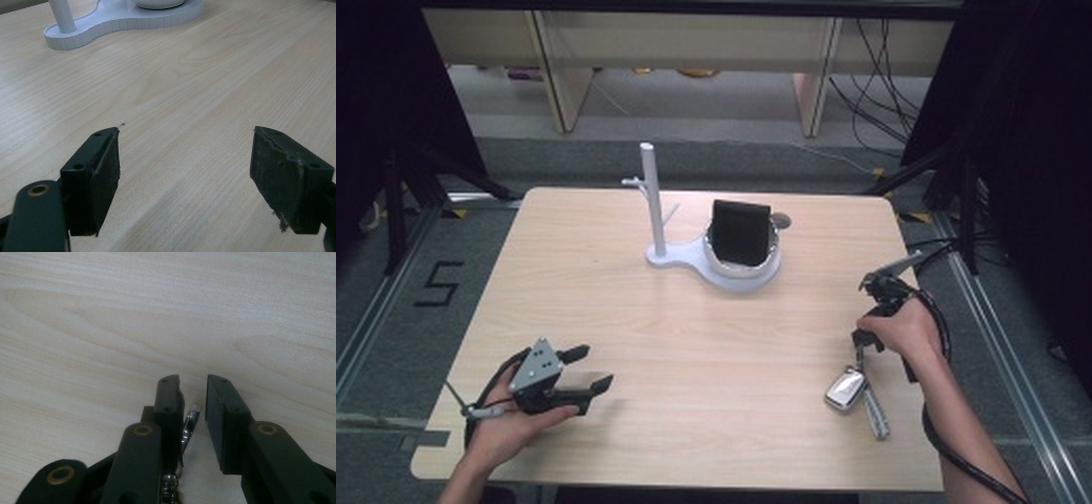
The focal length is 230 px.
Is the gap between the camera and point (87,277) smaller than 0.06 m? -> no
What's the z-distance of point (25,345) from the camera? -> 0.143 m
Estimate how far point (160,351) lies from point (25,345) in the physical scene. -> 0.087 m
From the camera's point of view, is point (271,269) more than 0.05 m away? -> yes
